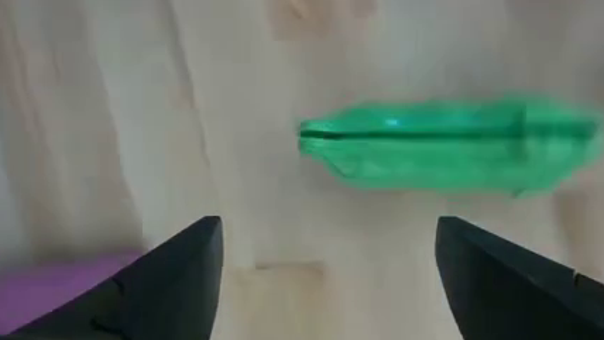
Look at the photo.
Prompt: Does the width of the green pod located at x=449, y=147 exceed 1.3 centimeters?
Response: yes

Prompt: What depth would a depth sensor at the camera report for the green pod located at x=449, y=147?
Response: 14.8 centimeters

